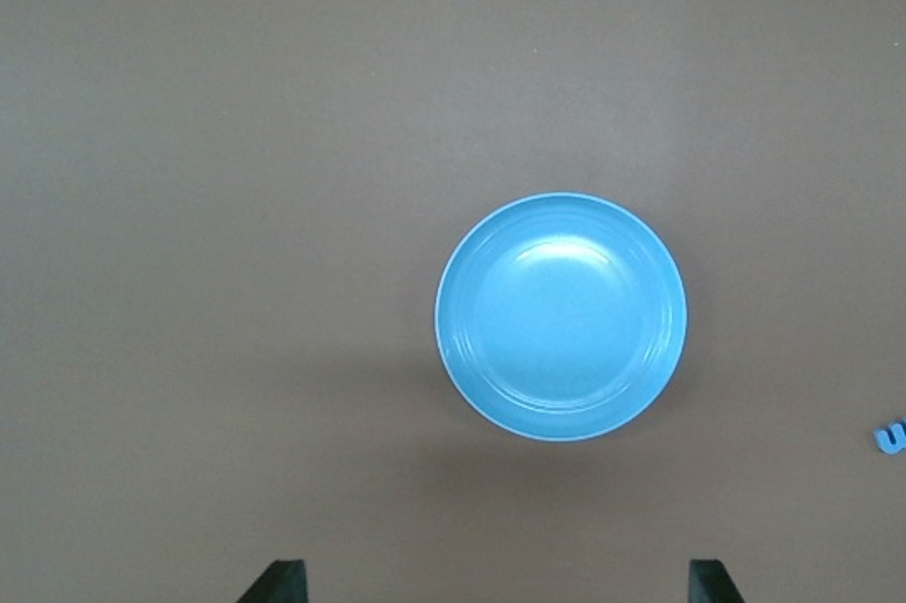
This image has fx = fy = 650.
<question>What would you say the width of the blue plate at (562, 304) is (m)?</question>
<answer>0.196</answer>
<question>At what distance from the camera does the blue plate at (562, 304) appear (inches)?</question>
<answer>20.7</answer>
